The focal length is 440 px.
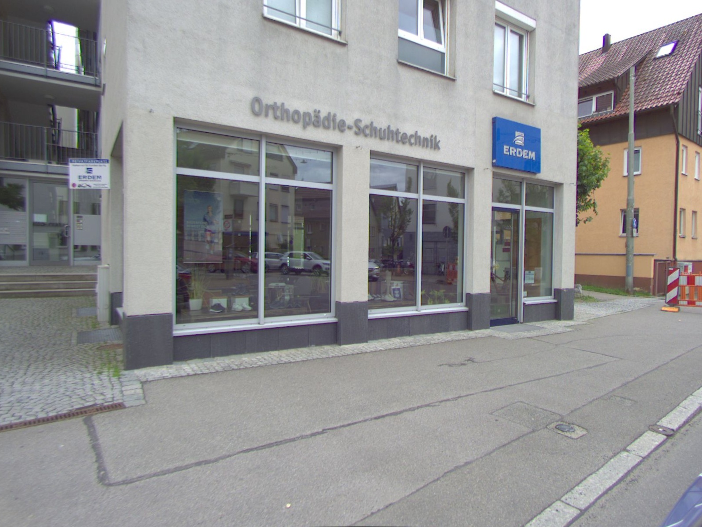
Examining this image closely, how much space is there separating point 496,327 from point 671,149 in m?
16.4

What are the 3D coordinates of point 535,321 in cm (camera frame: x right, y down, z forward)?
(391, 118, 911)

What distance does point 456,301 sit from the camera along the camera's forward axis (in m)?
8.10

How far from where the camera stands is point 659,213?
18960 mm

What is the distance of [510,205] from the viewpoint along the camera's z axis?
888 cm

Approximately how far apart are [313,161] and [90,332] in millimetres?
4548

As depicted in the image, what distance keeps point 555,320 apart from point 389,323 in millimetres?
4241

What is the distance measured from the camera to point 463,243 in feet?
27.1

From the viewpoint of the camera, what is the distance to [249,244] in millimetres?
12052

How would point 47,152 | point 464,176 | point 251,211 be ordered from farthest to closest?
1. point 47,152
2. point 251,211
3. point 464,176

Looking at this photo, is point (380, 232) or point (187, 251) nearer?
point (187, 251)

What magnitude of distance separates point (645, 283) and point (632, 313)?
813 centimetres

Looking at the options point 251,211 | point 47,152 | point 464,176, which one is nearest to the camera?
point 464,176

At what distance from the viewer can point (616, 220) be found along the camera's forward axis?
20410mm

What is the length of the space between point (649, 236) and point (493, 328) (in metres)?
15.7

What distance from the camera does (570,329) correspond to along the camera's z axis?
8282 millimetres

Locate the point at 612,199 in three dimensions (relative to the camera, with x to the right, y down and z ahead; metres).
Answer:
(12.56, -2.97, 20.53)

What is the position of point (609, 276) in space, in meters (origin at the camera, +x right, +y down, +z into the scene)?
(11.26, 0.54, 18.64)

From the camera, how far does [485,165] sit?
817 cm

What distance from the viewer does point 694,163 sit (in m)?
19.5

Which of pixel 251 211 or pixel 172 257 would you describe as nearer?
pixel 172 257

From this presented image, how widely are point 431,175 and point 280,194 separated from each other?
452 centimetres

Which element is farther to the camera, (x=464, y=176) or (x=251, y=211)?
(x=251, y=211)
